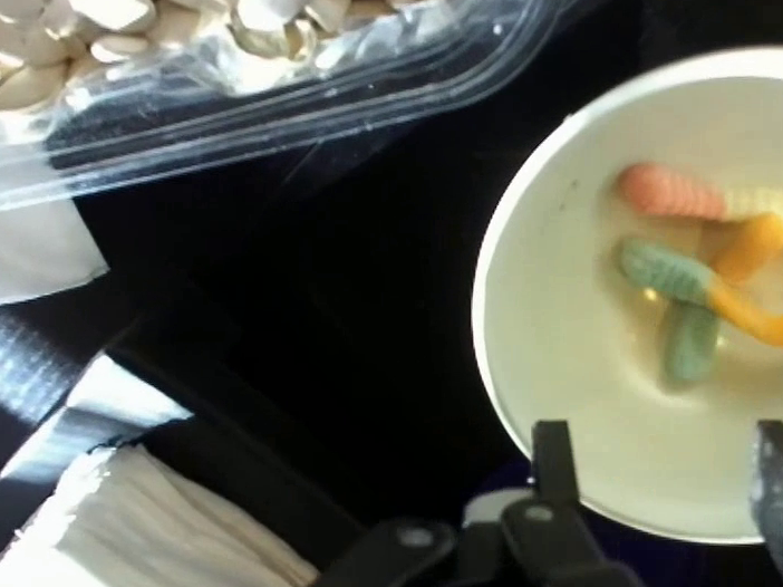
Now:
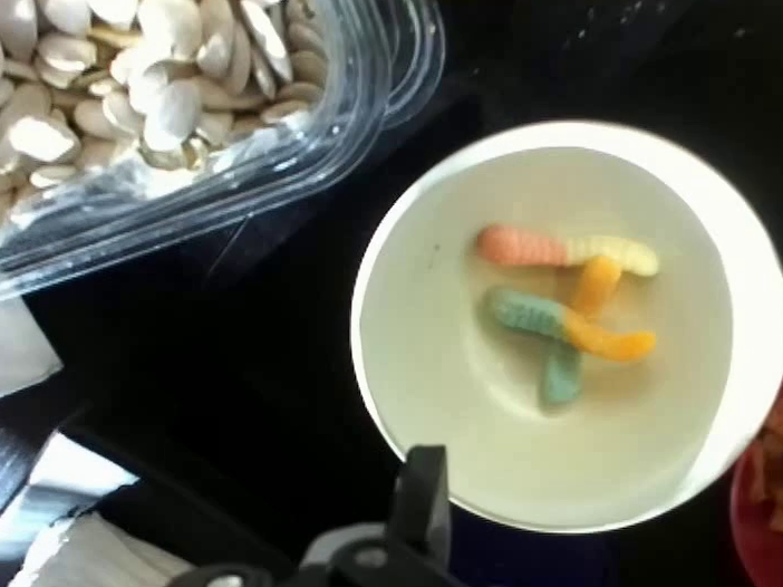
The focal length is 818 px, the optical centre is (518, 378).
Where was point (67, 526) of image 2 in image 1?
[107, 456]
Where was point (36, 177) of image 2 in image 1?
[98, 49]
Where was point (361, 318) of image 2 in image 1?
[489, 270]
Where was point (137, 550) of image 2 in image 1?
[186, 492]
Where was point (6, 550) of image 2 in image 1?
[35, 471]
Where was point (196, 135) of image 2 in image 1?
[305, 16]
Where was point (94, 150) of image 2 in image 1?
[173, 20]
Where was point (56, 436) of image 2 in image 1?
[101, 357]
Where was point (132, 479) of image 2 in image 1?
[184, 414]
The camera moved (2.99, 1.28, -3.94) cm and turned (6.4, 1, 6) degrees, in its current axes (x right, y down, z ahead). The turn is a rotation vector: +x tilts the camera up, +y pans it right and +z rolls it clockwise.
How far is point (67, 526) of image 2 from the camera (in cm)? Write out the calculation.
Match in image 1: (107, 456)
Lens distortion: small
With the camera's turn undone = (107, 456) rotated by (-6.4, -1, -6) degrees = (96, 596)
Shift in y = 596 − 526 = 70 px
Pixels from centre = 596 − 378 = 218 px
Depth = (focal length × move down − pixels from centre × move ahead) / shift = (818 × 1.28 − 218 × (-3.94)) / 70 = (1047.04 − (-858.92)) / 70 = 1905.96 / 70 = 27.2 cm
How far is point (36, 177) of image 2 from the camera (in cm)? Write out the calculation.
Match in image 1: (98, 49)
Lens distortion: small
With the camera's turn undone = (98, 49) rotated by (-6.4, -1, -6) degrees = (68, 193)
Shift in x = 68 − 36 = 32 px
Pixels from centre = 68 − 518 = -450 px
Depth = (focal length × move right − pixels from centre × move ahead) / shift = (818 × 2.99 − (-450) × (-3.94)) / 32 = (2445.82 − 1773) / 32 = 672.82 / 32 = 21.0 cm
